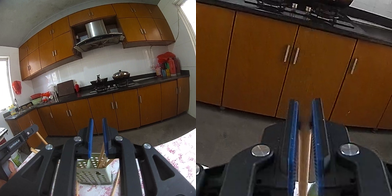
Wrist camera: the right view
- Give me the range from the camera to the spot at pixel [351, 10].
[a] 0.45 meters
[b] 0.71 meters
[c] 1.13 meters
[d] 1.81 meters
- [d] 1.81 meters
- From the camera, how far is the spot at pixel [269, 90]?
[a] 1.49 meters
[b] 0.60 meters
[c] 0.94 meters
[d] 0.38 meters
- [a] 1.49 meters
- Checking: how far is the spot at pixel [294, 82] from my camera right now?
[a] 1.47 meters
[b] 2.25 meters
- [a] 1.47 meters
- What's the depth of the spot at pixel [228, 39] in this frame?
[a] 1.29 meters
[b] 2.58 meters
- [a] 1.29 meters
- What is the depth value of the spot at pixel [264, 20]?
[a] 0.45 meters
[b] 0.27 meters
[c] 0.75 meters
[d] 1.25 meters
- [d] 1.25 meters
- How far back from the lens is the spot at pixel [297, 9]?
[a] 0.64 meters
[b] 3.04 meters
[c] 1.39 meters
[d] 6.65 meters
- [c] 1.39 meters
